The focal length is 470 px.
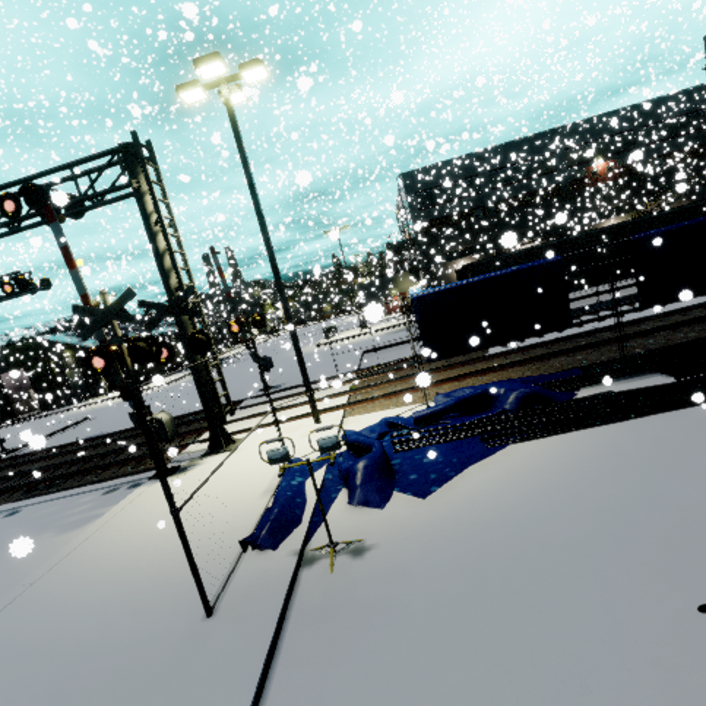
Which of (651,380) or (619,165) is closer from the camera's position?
(651,380)

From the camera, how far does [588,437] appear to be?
8.49 meters

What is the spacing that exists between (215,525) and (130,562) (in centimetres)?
149

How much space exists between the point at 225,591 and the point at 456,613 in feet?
10.2

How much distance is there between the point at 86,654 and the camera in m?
5.45

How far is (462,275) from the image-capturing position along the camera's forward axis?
27424mm

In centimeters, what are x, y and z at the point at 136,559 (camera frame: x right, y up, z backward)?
(-373, -356, -778)

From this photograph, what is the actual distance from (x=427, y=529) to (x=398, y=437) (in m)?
4.18

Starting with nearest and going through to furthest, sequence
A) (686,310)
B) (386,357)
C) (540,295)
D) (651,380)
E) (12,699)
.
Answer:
(12,699) < (651,380) < (540,295) < (686,310) < (386,357)

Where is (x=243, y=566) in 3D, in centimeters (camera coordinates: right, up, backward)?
(-160, -313, -663)

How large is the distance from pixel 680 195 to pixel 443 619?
51453 millimetres

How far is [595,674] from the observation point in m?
3.77

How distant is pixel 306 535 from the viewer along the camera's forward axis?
23.7 ft

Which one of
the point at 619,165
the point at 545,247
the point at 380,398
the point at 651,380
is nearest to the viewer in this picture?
the point at 651,380

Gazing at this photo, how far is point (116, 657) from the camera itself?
5263mm

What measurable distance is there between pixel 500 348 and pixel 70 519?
15.4 meters

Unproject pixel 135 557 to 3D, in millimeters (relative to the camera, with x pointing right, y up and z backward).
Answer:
(-3786, -3569, -7844)

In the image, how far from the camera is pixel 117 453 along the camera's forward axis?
57.8 feet

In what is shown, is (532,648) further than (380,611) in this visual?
No

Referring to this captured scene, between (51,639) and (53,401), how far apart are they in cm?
5149

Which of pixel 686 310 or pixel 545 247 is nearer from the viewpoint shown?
pixel 686 310

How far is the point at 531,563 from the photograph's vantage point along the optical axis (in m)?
5.38

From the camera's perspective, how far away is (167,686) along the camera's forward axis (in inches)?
180
